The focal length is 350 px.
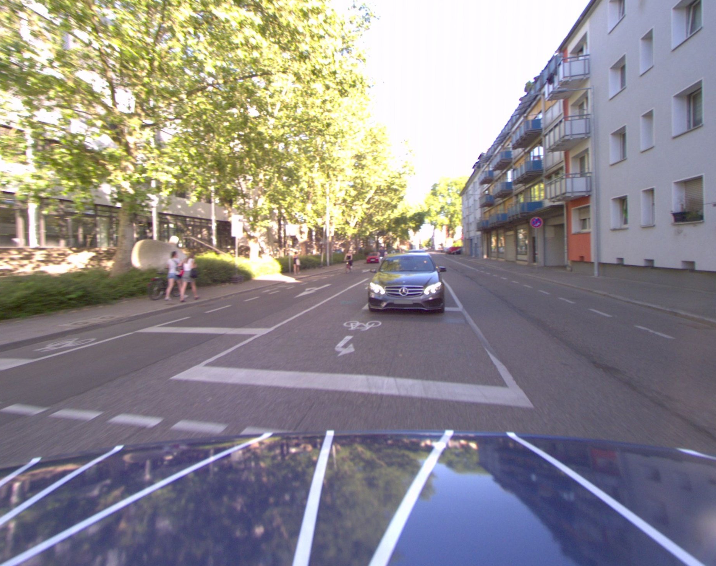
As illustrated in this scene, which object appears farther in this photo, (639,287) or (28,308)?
(639,287)

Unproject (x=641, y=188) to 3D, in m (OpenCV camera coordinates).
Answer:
(10.30, -3.51, 13.51)

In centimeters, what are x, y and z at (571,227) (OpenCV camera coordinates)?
(1150, -307, 1995)

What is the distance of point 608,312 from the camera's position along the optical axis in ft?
31.6

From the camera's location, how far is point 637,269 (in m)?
14.5

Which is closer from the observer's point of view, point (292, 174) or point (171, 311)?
point (171, 311)

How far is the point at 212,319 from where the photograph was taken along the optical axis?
936 centimetres

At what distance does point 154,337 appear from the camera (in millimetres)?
7384

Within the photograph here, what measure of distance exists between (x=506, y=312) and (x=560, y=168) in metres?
15.9

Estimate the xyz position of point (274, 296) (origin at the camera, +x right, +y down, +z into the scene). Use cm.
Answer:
(-339, 50, 1392)

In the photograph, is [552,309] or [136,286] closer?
[552,309]

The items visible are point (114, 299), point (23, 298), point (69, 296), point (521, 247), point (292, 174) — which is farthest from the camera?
point (521, 247)

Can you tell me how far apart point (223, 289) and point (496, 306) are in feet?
37.7

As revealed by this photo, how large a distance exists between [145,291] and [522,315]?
11.9m

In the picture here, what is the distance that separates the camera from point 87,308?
389 inches

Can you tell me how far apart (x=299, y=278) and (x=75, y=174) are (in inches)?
517

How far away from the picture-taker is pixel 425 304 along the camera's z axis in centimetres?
865

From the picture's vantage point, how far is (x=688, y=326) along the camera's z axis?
26.9ft

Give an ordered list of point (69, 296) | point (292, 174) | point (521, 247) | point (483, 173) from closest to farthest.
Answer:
point (69, 296) < point (292, 174) < point (521, 247) < point (483, 173)

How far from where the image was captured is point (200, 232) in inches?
1603

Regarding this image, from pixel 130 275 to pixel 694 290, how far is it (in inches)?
725

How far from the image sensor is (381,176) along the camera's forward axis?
35794 millimetres

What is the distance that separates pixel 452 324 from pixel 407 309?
1100mm
